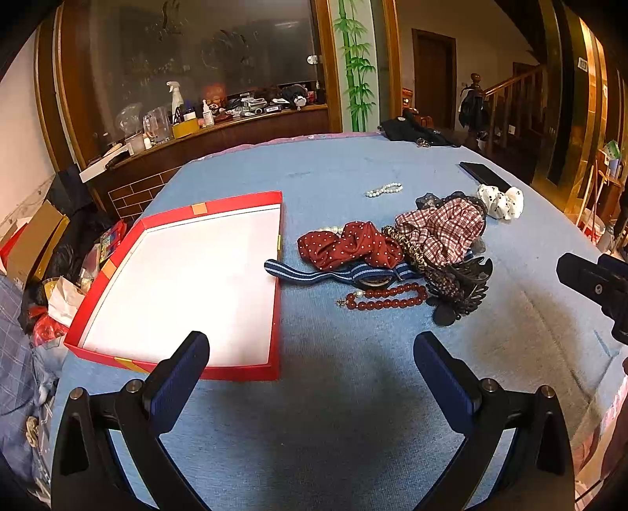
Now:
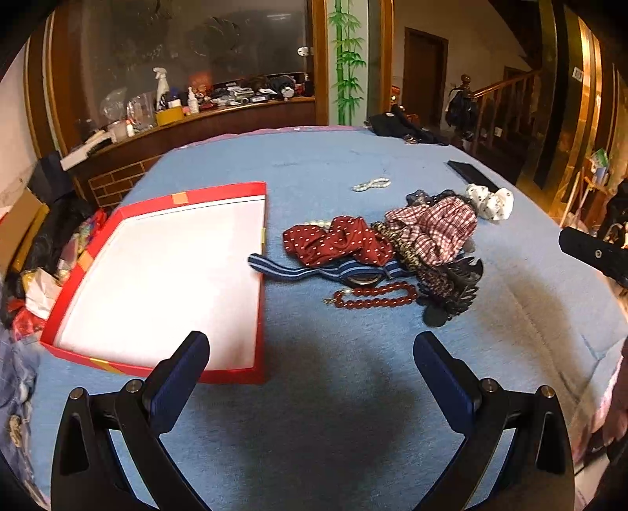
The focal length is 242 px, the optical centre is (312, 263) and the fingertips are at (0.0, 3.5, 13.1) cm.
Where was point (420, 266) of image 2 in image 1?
[427, 267]
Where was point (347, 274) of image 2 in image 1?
[359, 277]
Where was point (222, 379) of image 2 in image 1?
[238, 375]
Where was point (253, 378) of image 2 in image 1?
[268, 375]
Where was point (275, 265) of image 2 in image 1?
[291, 269]
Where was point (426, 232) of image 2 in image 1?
[434, 234]
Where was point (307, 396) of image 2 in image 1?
[318, 392]
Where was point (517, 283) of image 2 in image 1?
[528, 281]
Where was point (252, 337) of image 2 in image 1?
[267, 336]
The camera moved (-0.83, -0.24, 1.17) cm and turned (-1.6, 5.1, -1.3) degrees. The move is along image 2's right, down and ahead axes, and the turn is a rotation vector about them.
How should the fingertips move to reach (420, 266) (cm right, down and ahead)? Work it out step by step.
Match in image 1: (427, 267)
Lens distortion: too large to triangulate
Depth ≈ 19.8 cm
Right of the camera ≈ 9.5 cm
Down from the camera ≈ 0.3 cm
Offset = (right, down, depth) − fingertips = (9.5, 0.3, 19.8) − (0.0, 3.5, 13.1) = (9.5, -3.2, 6.7) cm
Between the fingers? no
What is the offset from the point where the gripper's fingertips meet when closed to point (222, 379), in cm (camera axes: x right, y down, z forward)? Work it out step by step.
Match in image 1: (238, 375)
Lens distortion: too large to triangulate
Depth ≈ 14.9 cm
Right of the camera ≈ -6.4 cm
Down from the camera ≈ 8.2 cm
Offset = (right, down, depth) − fingertips = (-6.4, 8.2, 14.9) − (0.0, 3.5, 13.1) = (-6.4, 4.7, 1.8) cm
Between the fingers? no
